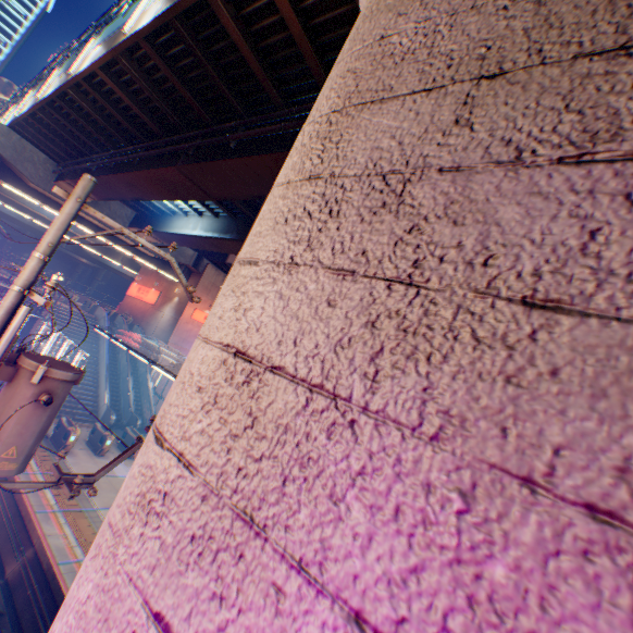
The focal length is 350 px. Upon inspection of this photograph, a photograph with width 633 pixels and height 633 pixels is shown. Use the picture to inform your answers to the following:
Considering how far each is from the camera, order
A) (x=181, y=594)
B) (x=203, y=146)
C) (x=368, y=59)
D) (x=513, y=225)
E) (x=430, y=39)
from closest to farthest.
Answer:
1. (x=513, y=225)
2. (x=181, y=594)
3. (x=430, y=39)
4. (x=368, y=59)
5. (x=203, y=146)

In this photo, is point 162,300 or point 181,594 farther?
point 162,300

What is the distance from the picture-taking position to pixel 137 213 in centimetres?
2708

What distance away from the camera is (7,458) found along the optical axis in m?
4.94

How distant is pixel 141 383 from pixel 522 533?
112ft

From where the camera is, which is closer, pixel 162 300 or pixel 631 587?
pixel 631 587

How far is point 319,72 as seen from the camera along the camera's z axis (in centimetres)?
811

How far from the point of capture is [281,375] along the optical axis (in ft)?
3.77

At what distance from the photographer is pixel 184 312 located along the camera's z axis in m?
32.3

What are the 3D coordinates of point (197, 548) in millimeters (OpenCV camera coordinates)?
(-359, 696, 1065)

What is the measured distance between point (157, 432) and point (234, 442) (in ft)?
1.55

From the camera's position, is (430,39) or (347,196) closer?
(347,196)

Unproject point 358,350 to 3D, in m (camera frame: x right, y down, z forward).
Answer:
(0.12, 0.10, 1.03)

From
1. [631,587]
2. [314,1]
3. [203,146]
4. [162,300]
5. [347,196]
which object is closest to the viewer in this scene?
[631,587]

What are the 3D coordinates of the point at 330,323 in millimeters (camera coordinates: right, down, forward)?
(43, 21, 1124)

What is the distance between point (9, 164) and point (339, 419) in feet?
100

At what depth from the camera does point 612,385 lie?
2.30 feet

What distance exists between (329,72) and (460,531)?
995 cm

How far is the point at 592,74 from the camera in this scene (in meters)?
0.97

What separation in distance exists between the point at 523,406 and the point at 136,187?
20.2m

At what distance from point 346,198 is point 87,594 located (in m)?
1.70

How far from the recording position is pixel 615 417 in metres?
0.68

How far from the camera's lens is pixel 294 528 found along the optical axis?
3.06 ft
